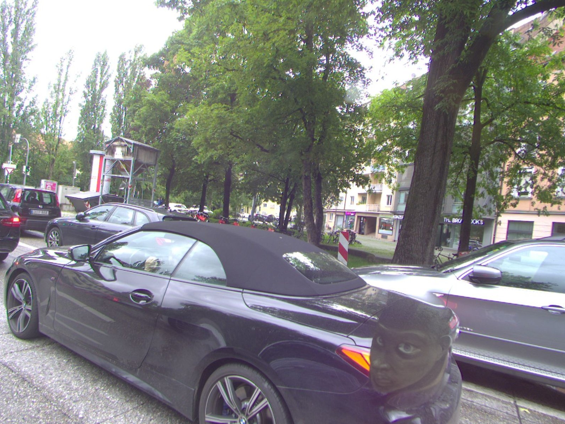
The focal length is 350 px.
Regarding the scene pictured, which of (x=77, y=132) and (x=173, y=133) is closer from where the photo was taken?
(x=173, y=133)

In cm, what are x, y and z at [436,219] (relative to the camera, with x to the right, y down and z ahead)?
(416, 20, 963)

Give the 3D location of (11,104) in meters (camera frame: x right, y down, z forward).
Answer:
(-37.24, -14.16, 46.70)

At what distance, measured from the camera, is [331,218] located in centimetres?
6083

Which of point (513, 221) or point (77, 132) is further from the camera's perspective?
point (77, 132)

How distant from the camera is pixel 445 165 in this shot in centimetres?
974

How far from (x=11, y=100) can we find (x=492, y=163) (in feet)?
188

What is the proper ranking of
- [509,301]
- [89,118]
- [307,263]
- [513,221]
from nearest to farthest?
[307,263] < [509,301] < [513,221] < [89,118]

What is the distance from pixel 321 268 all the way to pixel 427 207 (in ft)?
25.1

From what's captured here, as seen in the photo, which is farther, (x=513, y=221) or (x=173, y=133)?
(x=513, y=221)

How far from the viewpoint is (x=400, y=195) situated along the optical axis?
139 ft

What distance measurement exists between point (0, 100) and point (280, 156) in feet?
173

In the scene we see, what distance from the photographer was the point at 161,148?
72.9 feet

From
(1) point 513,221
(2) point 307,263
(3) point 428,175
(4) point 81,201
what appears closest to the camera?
(2) point 307,263

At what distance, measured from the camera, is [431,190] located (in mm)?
9642

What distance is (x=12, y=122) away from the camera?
158ft

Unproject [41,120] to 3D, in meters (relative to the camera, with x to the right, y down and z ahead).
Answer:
(-38.93, -14.21, 55.23)

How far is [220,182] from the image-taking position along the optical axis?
3137 cm

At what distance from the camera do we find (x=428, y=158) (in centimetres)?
987

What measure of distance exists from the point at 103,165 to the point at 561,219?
3412 cm

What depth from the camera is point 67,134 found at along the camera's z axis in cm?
5704

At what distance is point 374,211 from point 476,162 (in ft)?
106

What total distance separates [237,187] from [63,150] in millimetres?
44157
